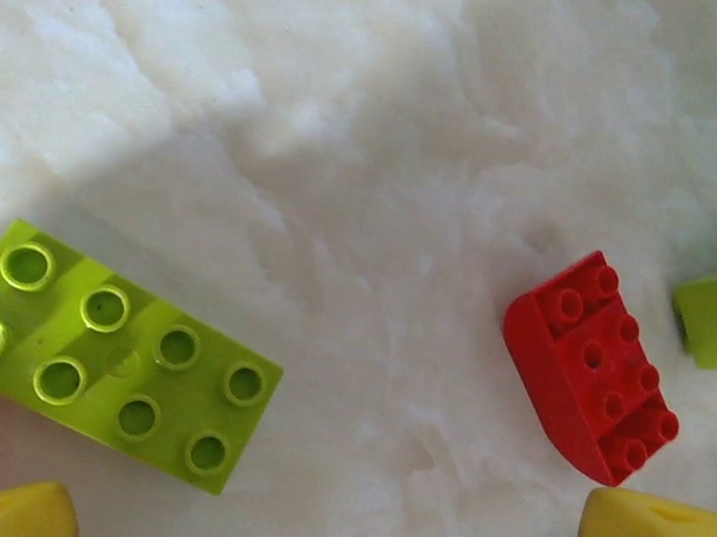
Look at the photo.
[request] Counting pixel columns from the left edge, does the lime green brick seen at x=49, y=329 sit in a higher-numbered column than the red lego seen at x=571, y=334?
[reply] no
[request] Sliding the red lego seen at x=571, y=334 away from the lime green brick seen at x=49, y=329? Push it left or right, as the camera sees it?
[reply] right
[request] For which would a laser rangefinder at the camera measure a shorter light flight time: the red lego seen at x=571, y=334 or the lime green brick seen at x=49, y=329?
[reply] the lime green brick
